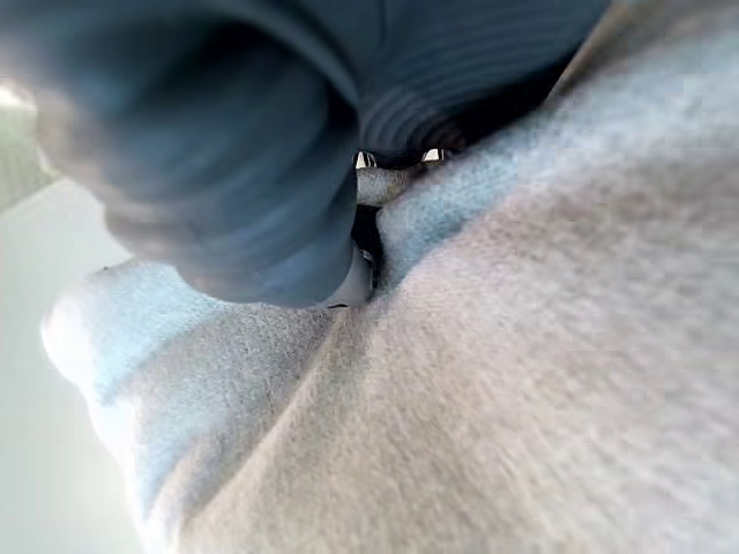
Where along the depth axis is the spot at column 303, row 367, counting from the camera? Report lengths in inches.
I'd estimate 4in.
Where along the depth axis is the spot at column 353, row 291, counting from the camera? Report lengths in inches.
I'd estimate 3in.
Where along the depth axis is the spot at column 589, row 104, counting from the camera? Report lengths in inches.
I'd estimate 3in.
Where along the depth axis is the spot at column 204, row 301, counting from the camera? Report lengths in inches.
I'd estimate 4in.
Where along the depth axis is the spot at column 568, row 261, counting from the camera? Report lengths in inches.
I'd estimate 3in.
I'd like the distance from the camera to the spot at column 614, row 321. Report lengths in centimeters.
Somewhere near 6cm.
